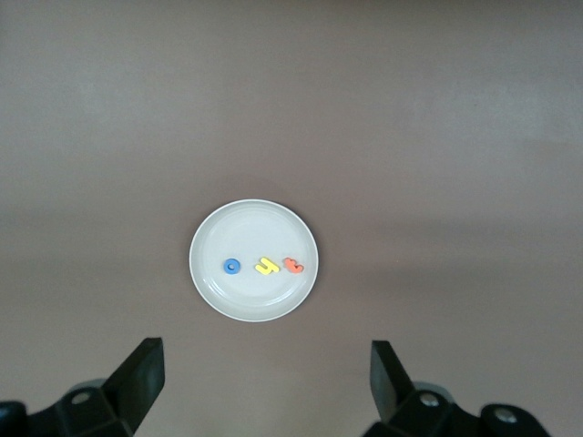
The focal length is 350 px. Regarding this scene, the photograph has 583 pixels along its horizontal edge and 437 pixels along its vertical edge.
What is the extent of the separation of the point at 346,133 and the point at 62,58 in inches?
16.82

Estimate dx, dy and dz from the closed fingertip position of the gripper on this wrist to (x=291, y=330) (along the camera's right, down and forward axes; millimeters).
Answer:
(8, 128, 431)

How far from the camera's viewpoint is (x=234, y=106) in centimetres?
52.1

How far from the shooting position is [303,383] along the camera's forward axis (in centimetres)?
61.5

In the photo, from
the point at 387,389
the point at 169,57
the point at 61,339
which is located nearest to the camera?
the point at 387,389

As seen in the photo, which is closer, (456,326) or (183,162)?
(183,162)

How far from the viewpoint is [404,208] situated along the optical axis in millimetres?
555

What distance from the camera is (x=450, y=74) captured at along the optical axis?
20.32 inches

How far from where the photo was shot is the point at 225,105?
1.707ft

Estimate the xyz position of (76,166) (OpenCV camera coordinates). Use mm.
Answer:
(-333, -82, 535)

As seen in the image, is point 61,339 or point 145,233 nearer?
point 145,233

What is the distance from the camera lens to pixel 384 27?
1.648ft

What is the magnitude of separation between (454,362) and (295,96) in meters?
0.521

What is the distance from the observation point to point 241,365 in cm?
60.7

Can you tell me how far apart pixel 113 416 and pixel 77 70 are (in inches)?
21.82

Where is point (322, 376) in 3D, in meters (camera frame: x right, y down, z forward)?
(0.051, 0.273, 0.613)

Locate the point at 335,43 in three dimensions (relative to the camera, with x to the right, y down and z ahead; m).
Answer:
(0.060, -0.255, 0.505)

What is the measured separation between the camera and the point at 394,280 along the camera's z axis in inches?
22.77

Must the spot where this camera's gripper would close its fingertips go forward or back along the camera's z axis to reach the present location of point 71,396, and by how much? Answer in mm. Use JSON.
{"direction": "back", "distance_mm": 59}

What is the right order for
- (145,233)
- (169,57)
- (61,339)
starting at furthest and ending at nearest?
1. (61,339)
2. (145,233)
3. (169,57)

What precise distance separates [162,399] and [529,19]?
2.761 feet

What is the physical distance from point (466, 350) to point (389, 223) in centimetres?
26.8

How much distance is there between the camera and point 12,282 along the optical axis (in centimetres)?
57.1

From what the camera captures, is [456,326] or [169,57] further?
[456,326]

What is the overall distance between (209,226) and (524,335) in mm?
562

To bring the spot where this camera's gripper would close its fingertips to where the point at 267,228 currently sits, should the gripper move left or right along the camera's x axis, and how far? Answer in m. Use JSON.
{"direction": "left", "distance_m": 0.031}

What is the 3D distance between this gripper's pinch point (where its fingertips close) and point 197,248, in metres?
0.404
